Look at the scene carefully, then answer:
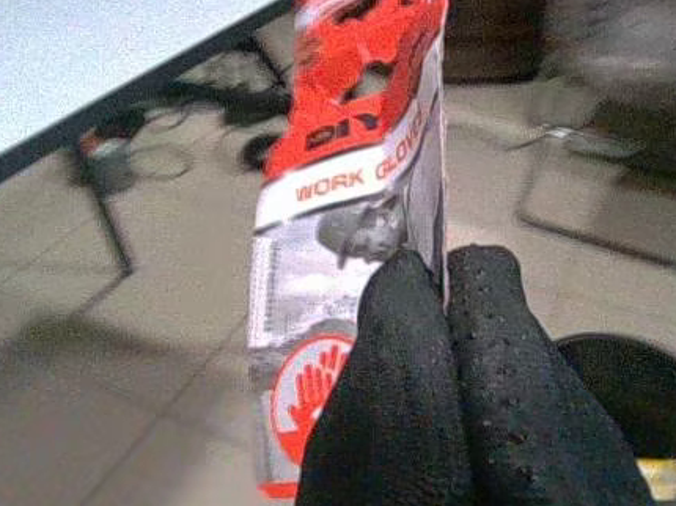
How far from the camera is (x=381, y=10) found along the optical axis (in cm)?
13.7

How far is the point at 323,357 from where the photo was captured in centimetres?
12.1

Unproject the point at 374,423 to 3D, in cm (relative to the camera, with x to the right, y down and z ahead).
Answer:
(0.4, 1.6, 6.1)

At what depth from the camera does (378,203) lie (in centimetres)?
12.3

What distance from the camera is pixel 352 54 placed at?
5.58 inches

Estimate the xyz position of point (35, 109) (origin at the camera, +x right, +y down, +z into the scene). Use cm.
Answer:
(-20.5, -9.8, 44.6)

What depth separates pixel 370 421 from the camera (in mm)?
62

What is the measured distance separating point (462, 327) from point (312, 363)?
2.04 inches

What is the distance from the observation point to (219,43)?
22.57 inches

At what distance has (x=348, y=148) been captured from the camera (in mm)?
133

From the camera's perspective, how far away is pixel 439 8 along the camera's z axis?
11.7 centimetres

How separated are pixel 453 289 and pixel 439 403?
0.097 feet

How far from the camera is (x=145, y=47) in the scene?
0.53 meters

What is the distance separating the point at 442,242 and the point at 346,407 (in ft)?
0.13

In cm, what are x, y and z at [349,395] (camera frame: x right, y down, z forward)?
(0.1, 1.5, 6.7)

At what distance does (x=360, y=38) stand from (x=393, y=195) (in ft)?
0.14
